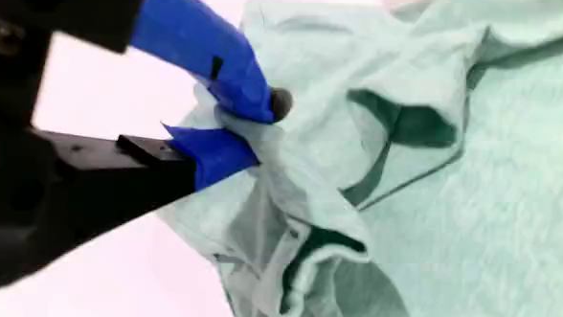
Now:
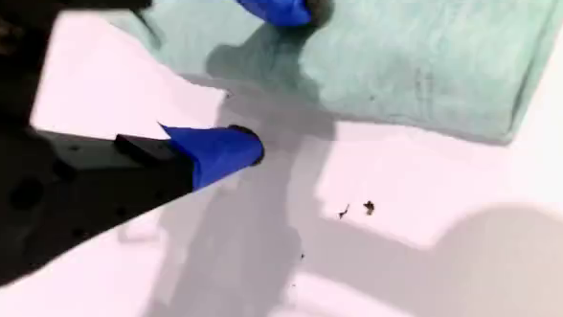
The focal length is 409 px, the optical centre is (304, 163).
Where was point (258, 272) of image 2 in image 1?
out of view
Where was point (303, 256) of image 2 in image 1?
out of view
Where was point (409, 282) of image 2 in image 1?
out of view
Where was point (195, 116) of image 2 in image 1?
out of view
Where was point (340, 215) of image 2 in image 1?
out of view
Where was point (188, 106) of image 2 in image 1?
out of view
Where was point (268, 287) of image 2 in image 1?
out of view
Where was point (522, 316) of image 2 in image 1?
out of view
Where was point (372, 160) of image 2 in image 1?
out of view
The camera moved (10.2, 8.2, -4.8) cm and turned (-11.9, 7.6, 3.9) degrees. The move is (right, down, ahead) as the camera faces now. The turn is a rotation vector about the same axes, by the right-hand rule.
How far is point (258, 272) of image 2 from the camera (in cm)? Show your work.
Match in image 1: out of view, so can't triangulate
Estimated depth: about 13.1 cm
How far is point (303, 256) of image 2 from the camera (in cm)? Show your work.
Match in image 1: out of view, so can't triangulate
Estimated depth: about 12.3 cm
